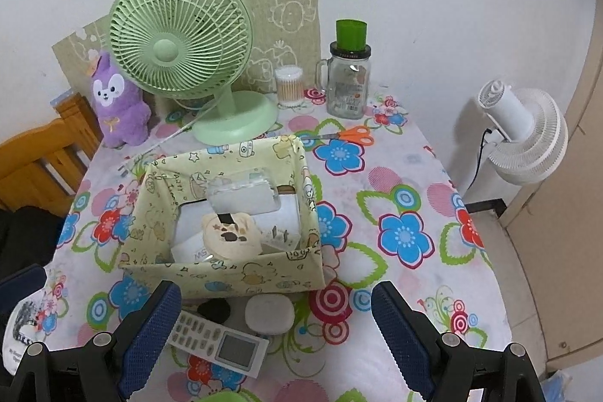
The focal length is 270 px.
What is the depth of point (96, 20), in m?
0.343
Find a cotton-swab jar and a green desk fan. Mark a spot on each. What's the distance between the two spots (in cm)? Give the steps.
Cotton-swab jar: pixel (289, 83), depth ≈ 46.6 cm
Green desk fan: pixel (179, 42), depth ≈ 26.0 cm
Difference across the image ≈ 15.0 cm
Depth difference = 46.6 − 26.0 = 20.6 cm
Distance = √(difference across the image² + depth difference²) = √(15.0² + 20.6²) = 25.5 cm
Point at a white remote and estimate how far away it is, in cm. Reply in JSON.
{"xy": [217, 341], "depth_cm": 25.0}
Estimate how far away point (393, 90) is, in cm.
56.3
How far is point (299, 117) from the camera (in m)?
0.486
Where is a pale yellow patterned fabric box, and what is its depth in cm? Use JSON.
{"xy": [148, 214], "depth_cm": 28.3}
